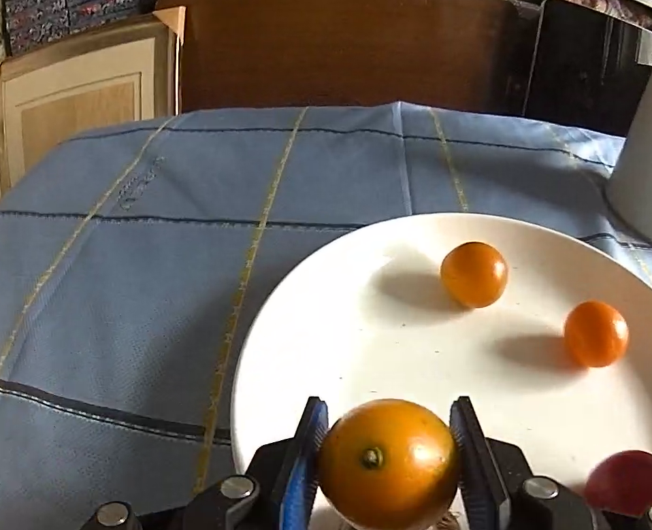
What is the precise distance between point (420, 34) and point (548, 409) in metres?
0.996

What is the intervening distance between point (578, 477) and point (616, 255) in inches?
8.36

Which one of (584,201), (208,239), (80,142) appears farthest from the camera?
(80,142)

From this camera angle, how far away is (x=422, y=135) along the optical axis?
0.437 m

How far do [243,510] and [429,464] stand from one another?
4.3 cm

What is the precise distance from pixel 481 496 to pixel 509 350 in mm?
152

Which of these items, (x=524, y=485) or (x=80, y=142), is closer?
(x=524, y=485)

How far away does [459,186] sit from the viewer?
14.08 inches

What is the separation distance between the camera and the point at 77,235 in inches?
11.81

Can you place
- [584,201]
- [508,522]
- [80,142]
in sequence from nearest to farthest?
1. [508,522]
2. [584,201]
3. [80,142]

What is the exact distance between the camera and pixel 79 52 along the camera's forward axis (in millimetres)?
871

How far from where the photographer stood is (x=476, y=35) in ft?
2.985

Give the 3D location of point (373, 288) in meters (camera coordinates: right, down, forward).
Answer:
(0.027, 0.013, 0.232)

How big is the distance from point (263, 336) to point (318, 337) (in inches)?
1.41

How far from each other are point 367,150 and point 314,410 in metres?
0.333

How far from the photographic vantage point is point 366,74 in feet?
3.240

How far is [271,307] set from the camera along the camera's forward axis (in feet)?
0.625

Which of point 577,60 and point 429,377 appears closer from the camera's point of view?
point 429,377

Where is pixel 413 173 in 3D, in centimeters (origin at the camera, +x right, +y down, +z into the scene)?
(7.8, -8.5, 37.3)

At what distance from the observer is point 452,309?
23.1 centimetres

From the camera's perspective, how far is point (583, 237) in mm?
305

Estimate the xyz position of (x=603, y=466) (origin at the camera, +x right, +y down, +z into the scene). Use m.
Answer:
(0.109, 0.079, 0.126)

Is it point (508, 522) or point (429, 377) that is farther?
point (429, 377)
